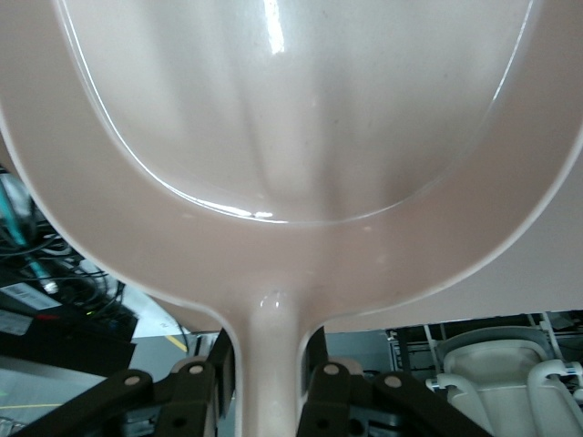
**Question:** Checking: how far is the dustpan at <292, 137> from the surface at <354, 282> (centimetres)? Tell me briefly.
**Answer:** Estimated: 8.3 cm.

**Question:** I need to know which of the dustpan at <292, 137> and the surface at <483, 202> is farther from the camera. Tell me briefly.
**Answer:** The dustpan at <292, 137> is more distant.

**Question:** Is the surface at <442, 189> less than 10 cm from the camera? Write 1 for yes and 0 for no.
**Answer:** 0

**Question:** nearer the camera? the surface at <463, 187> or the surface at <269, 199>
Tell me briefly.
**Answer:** the surface at <463, 187>

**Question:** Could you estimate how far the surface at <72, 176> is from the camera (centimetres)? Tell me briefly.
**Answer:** I'd say 15.4 cm.

